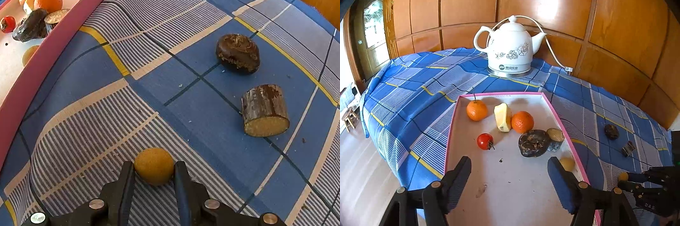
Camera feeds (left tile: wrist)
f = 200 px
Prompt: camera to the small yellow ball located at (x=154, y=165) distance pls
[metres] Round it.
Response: 0.11 metres

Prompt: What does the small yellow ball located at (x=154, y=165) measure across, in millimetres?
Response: 25 millimetres

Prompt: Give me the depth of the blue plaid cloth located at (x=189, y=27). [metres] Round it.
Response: 0.19 metres

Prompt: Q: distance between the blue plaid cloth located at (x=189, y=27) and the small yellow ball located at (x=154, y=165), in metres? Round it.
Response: 0.16 metres

